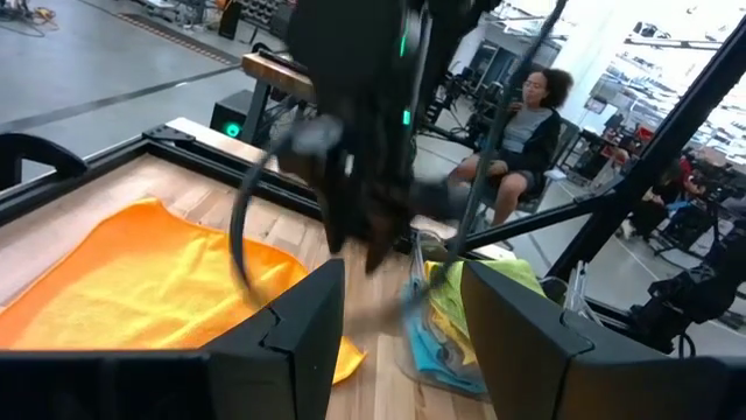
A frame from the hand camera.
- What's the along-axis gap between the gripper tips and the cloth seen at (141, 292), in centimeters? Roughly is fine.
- Around 23 centimeters.
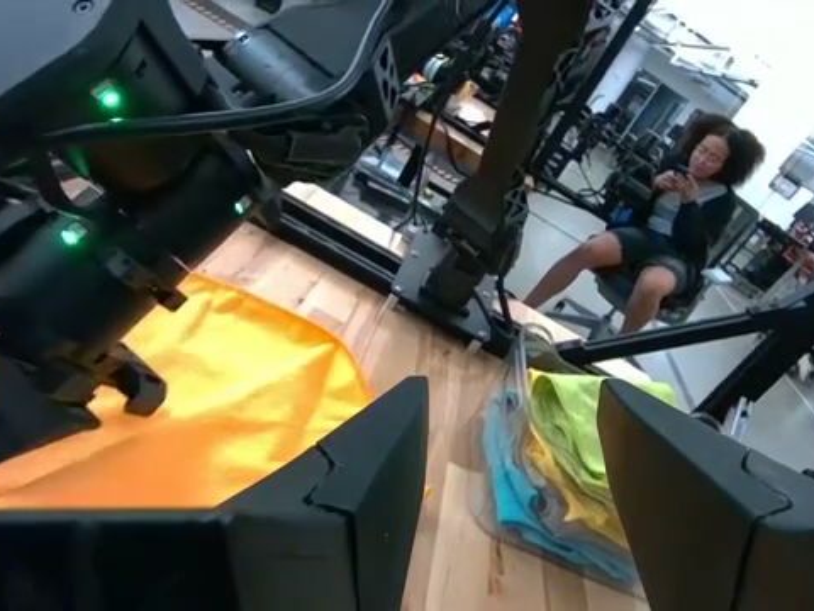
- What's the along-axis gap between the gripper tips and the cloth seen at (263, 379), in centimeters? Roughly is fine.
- Around 28 centimeters.
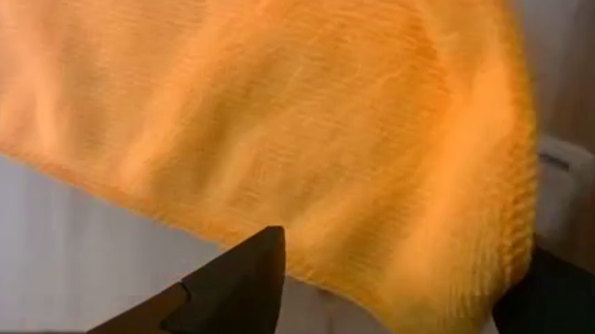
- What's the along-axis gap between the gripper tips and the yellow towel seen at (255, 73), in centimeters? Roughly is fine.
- Around 2 centimeters.
